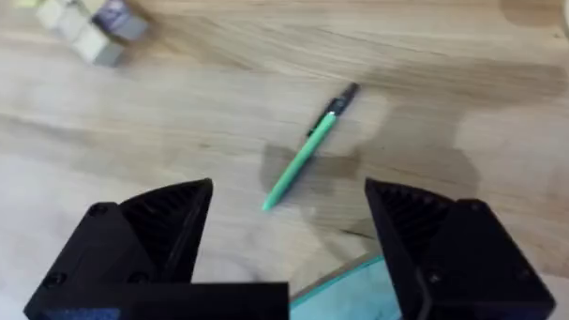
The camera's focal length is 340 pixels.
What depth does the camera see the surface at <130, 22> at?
Roughly 14 in.
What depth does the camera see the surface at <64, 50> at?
Roughly 16 in.
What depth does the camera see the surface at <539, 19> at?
Roughly 11 in.
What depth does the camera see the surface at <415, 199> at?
Roughly 6 in.
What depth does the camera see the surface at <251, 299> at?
Roughly 4 in.
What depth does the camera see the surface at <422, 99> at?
Roughly 12 in.
